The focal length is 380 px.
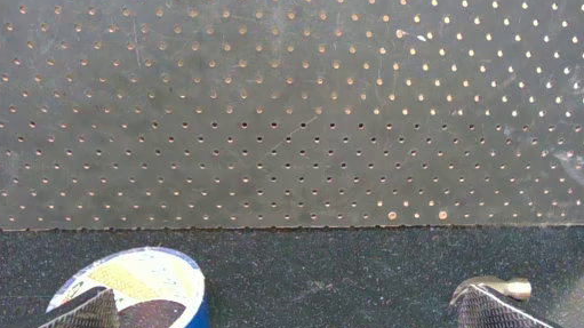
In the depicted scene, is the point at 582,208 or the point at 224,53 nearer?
the point at 224,53

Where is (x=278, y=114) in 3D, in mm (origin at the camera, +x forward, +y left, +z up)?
(324, 12, 42)

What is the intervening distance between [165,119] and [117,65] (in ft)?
0.182

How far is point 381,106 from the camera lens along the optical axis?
0.327 m

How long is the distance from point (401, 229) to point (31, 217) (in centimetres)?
35.4

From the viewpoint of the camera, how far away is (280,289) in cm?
29.6

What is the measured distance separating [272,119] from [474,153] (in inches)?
7.47

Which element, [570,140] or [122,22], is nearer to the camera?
[122,22]

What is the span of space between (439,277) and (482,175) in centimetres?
11.1

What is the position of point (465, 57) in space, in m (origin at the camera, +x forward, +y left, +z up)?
(0.315, -0.145, 0.089)

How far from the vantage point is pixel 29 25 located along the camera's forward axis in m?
0.290

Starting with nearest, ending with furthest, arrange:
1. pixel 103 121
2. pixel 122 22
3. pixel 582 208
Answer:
pixel 122 22, pixel 103 121, pixel 582 208

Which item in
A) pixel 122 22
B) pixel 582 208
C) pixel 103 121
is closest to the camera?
pixel 122 22

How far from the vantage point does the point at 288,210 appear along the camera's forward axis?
357 millimetres

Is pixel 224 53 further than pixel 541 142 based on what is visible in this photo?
No

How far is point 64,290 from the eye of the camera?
0.740 ft

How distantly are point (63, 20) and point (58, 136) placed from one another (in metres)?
0.096

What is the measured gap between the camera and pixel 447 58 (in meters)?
0.315

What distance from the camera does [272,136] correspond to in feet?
1.086

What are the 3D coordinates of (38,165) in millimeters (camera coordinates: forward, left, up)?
(328, 224, -1)

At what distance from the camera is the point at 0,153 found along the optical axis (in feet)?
1.060

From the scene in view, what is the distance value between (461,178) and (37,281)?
0.381m

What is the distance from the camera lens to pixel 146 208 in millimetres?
348
